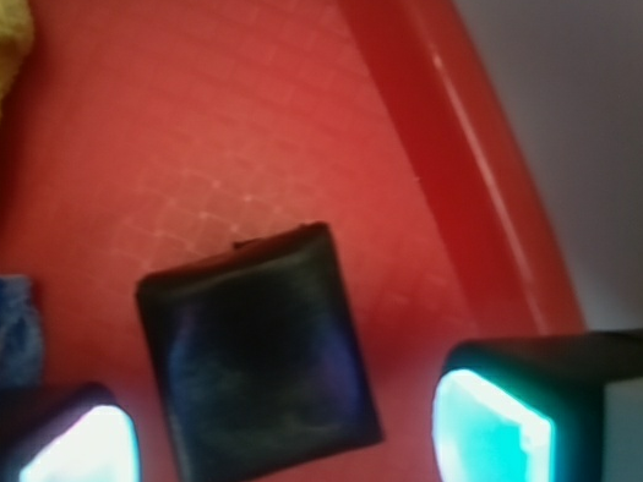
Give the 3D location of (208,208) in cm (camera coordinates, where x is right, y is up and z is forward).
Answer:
(-2.9, 0.9, 10.5)

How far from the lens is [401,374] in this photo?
111 mm

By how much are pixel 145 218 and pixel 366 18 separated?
0.08 m

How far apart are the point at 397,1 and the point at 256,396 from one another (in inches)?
3.92

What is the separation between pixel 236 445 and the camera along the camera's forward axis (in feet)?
0.25

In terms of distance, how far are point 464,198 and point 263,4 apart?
7.6 centimetres

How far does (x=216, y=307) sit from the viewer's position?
77 mm

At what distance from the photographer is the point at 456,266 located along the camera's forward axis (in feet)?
0.38

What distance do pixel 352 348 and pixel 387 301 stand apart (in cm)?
3.2

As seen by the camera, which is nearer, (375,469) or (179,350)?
(179,350)

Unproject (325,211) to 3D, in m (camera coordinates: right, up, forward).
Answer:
(0.001, 0.008, 0.111)

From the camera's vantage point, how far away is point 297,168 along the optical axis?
0.361ft

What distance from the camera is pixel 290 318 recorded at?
0.08 meters

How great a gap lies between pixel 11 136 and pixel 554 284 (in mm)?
144

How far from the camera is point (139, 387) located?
0.10 meters

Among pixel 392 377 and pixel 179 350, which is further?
pixel 392 377

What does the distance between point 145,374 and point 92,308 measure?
22 millimetres

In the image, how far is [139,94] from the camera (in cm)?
10.3

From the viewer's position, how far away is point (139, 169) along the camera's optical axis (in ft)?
0.34

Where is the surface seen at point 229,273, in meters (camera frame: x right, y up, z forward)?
(-0.018, -0.006, 0.078)
